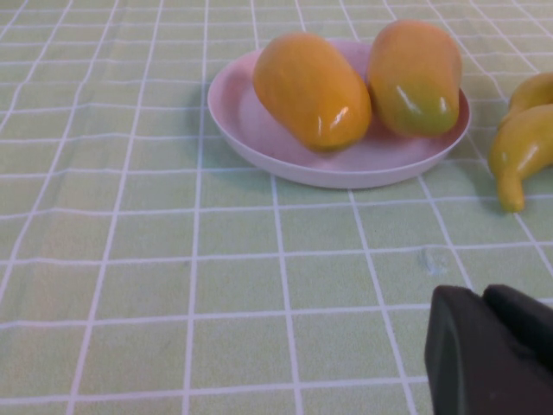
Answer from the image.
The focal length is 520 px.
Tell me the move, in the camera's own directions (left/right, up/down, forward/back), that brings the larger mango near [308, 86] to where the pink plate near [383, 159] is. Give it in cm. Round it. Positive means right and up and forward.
(5, -4, 2)
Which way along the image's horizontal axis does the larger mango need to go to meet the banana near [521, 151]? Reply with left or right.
right
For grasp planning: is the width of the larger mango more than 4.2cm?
yes
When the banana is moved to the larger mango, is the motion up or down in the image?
up
